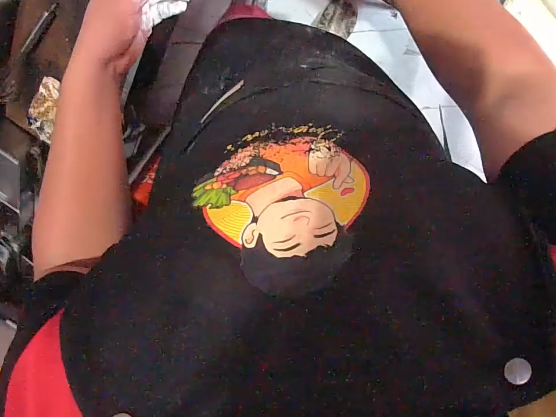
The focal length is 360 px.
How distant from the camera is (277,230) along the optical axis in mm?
218

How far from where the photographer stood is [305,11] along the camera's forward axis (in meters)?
1.183

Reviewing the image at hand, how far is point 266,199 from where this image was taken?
0.233 m

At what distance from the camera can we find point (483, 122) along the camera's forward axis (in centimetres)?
28.0

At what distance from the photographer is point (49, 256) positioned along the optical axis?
13.53 inches

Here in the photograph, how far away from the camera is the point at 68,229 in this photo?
1.126ft

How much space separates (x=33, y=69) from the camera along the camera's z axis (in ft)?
1.981

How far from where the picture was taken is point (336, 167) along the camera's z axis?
25.1 cm

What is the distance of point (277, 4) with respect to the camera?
118.8 centimetres
